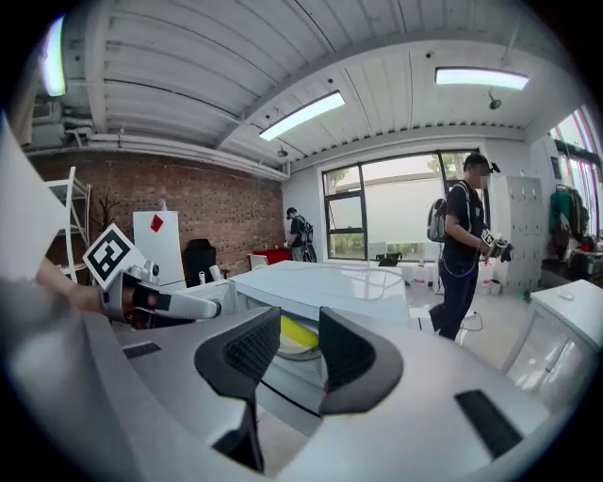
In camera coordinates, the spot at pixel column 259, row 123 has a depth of 1.84 m.
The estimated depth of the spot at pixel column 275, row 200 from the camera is 3.55 m.
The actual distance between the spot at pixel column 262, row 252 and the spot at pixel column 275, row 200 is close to 1.49 m.
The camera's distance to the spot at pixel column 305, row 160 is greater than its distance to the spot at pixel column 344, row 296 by 2.87 m.
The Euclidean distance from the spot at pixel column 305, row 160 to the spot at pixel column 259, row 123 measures 1.49 m.
